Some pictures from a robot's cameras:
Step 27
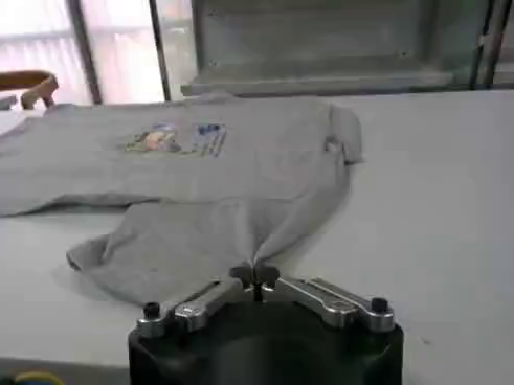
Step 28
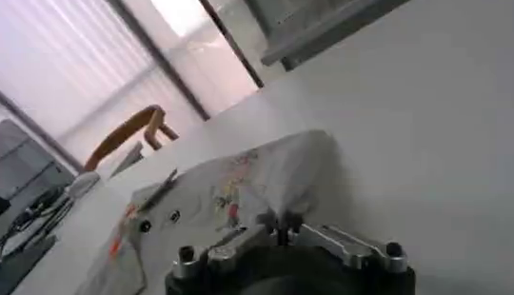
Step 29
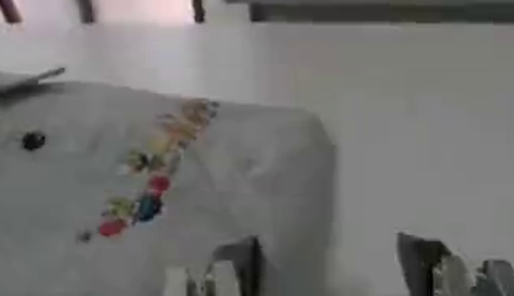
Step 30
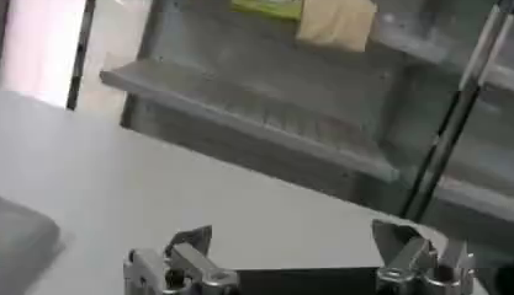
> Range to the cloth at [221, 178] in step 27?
36.7 cm
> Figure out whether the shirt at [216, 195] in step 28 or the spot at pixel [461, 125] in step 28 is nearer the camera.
The spot at pixel [461, 125] in step 28
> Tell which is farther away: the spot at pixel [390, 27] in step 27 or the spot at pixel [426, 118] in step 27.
The spot at pixel [390, 27] in step 27
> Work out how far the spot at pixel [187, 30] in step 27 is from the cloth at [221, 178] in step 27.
134.9 cm
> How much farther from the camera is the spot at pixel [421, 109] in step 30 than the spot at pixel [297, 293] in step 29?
99.4 cm
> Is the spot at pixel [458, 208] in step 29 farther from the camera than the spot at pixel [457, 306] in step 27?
Yes
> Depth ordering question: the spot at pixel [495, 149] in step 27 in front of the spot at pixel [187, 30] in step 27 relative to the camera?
Yes
